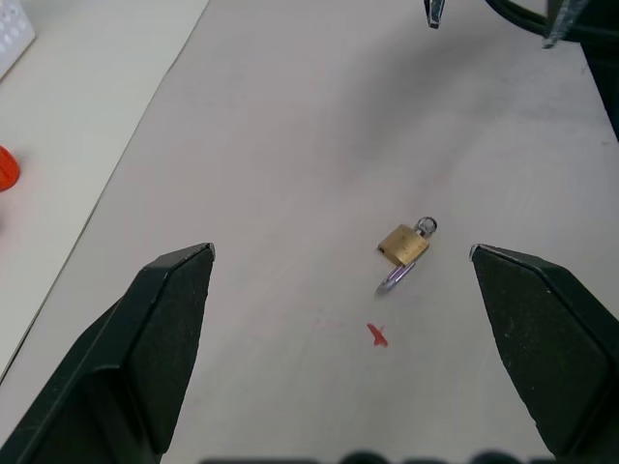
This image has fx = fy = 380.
Query: Depth reading at the lock located at [403, 243] in inches? Leave out the unit.
Result: 9.4
Query: Depth reading at pixel [200, 188] in inches? Leave out the unit.
Result: 11.3
Query: Depth reading at pixel [500, 352] in inches? Leave out the unit.
Result: 3.5
Query: Depth reading at pixel [492, 297] in inches? Leave out the unit.
Result: 3.7
